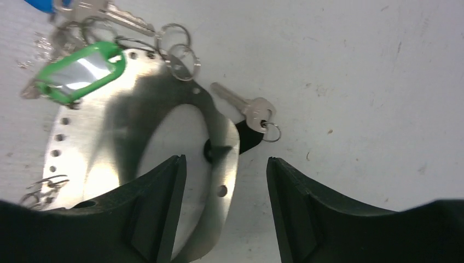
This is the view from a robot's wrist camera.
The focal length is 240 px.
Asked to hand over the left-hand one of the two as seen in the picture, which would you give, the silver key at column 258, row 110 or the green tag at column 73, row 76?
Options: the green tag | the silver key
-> the green tag
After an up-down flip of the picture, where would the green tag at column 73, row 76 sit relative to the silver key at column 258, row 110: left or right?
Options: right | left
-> left
